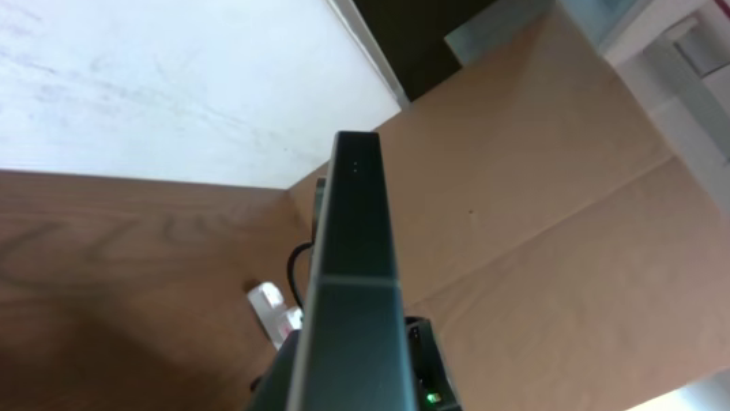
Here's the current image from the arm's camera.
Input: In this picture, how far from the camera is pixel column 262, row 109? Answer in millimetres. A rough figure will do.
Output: 643
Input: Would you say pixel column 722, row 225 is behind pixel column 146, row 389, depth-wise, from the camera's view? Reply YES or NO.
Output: YES.
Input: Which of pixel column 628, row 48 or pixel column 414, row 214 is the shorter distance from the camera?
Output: pixel column 414, row 214
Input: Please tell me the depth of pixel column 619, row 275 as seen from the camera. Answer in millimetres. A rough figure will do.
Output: 935
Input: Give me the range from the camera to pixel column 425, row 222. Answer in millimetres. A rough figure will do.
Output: 1048
